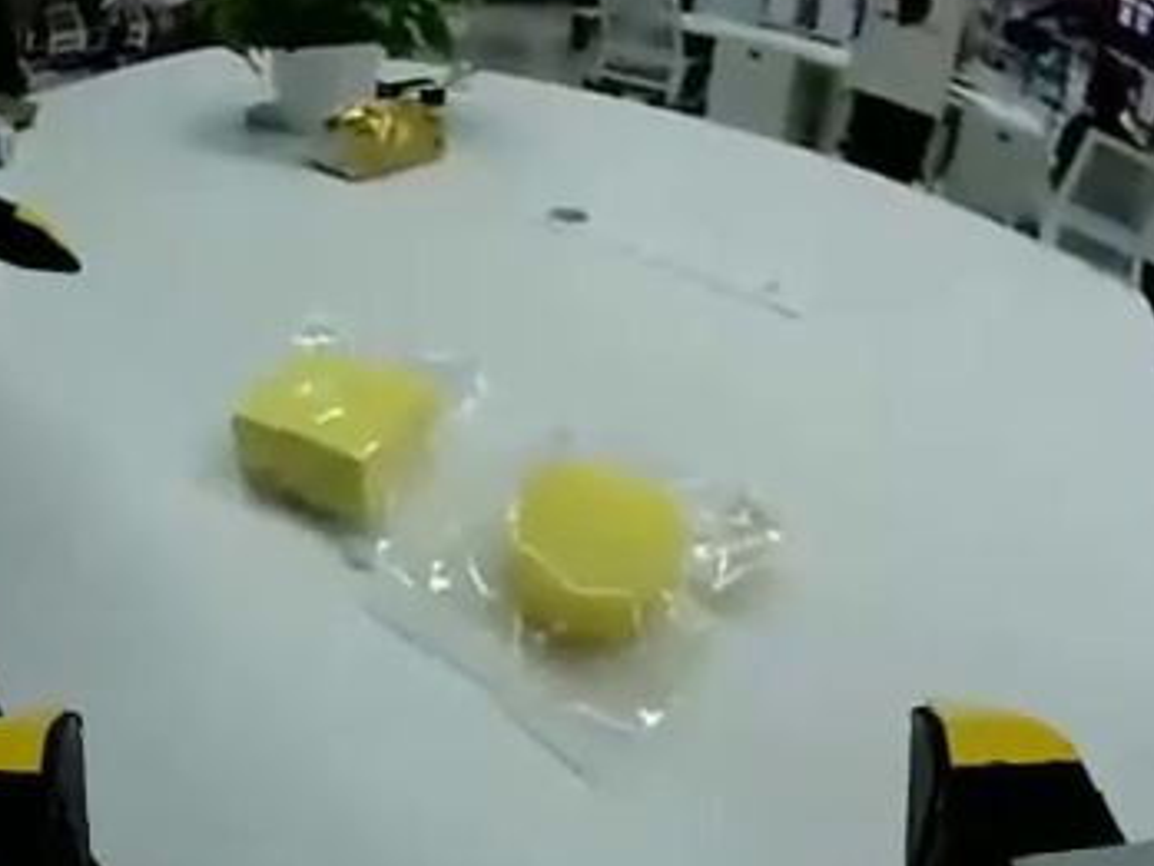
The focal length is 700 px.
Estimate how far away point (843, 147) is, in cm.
239.8
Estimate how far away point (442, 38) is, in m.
0.865
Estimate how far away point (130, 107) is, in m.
1.146
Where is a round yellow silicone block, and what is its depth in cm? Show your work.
Location: (595, 532)
Edge pixels: (600, 466), (600, 645)
Span in the image = 645 − 466 = 179 px
Physical span ≈ 7.7 cm
Distance = focal length × physical span / span in the image = 700 × 7.7 / 179 = 30.1 cm
